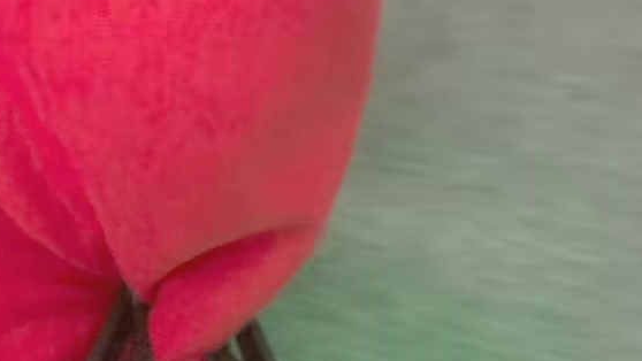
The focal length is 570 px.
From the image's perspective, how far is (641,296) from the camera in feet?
0.404

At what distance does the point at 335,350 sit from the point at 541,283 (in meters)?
0.041

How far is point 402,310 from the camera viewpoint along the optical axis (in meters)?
0.116

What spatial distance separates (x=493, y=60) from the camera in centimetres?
12.7

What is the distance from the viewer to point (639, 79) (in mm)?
132

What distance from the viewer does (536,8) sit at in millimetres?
131

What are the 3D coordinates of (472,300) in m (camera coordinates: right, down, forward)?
(0.028, 0.023, 0.118)

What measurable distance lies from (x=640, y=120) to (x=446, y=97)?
0.123 ft

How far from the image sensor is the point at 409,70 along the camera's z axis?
0.124m

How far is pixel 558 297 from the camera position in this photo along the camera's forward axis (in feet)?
0.395

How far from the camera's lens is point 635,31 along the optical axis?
134 millimetres

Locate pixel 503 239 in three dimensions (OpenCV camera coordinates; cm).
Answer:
(3.4, 1.2, 12.1)

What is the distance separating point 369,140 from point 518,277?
0.038 m

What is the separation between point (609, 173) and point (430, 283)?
0.041m

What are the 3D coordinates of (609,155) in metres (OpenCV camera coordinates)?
(0.054, -0.005, 0.127)

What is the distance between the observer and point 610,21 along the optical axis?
0.133 m
